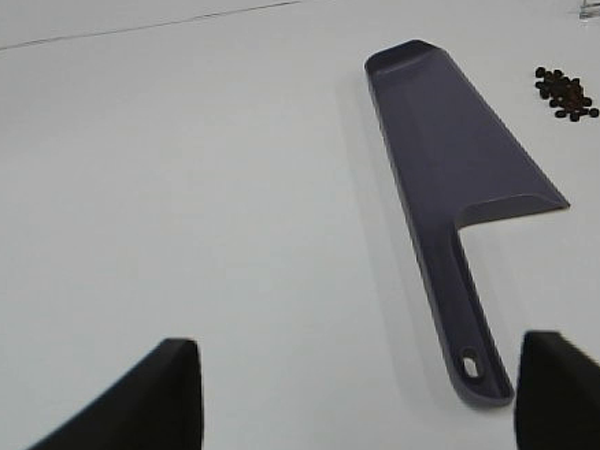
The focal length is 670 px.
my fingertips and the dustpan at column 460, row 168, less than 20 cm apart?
No.

